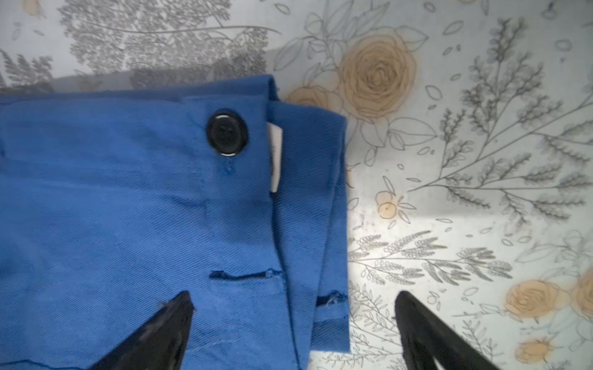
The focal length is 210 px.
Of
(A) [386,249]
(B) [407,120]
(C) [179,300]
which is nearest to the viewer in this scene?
(C) [179,300]

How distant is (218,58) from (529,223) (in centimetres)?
20.2

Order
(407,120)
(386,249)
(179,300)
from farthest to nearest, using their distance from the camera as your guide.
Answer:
1. (386,249)
2. (407,120)
3. (179,300)

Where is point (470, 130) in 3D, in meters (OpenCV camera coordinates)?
(0.096, -0.028, 0.113)

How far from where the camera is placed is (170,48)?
123 millimetres

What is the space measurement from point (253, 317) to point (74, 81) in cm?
18.7

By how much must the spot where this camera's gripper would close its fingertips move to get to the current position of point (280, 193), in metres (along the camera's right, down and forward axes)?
(-0.007, -0.046, 0.015)

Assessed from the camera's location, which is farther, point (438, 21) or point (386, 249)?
point (386, 249)

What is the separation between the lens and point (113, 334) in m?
0.160

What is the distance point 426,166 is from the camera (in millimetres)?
121

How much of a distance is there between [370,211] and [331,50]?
9.0 cm

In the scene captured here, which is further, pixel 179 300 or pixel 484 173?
pixel 484 173

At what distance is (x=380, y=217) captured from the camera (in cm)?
13.2

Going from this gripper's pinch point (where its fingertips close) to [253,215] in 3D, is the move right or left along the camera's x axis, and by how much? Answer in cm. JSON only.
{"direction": "left", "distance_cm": 2.2}

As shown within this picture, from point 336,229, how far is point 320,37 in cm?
10.1

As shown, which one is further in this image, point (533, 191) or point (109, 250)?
point (109, 250)

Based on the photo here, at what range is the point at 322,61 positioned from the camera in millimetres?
114

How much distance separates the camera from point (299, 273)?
4.89 inches

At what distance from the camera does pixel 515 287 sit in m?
0.131

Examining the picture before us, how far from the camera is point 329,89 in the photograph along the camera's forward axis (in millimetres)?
117

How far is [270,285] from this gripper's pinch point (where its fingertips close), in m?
0.034

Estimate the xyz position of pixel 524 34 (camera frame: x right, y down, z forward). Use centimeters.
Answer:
(11.1, -6.7, 10.0)

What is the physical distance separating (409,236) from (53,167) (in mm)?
217

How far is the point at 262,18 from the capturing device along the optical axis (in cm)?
11.3

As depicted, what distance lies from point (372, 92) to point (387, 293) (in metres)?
0.123

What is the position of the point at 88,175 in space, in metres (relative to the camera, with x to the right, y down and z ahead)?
(-0.118, -0.005, 0.119)

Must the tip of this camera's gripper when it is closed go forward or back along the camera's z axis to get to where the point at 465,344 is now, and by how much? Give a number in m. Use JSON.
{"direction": "back", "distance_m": 0.030}
